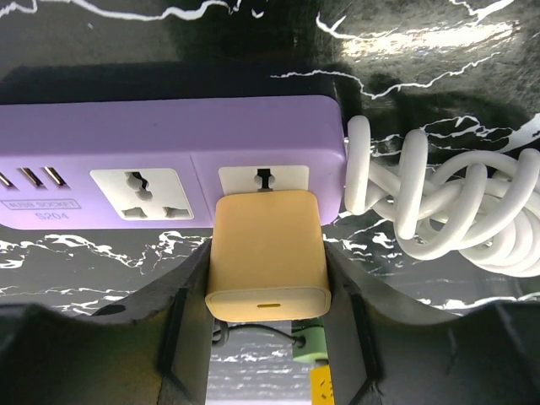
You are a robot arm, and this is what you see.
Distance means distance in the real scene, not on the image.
Q: What distance separates the point at (312, 234) from the point at (283, 378)?
A: Estimated: 0.596 m.
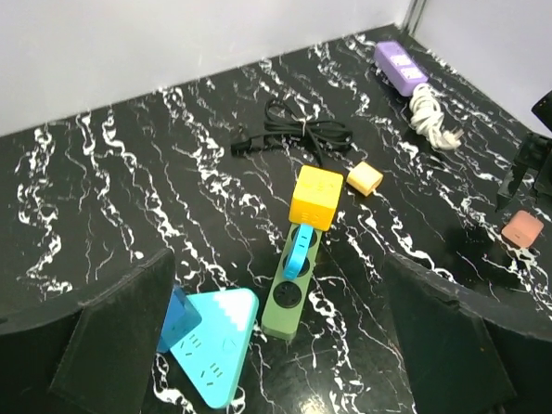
Q: What distance separates the point at (178, 153) from the point at (383, 253)?
A: Estimated: 0.378 m.
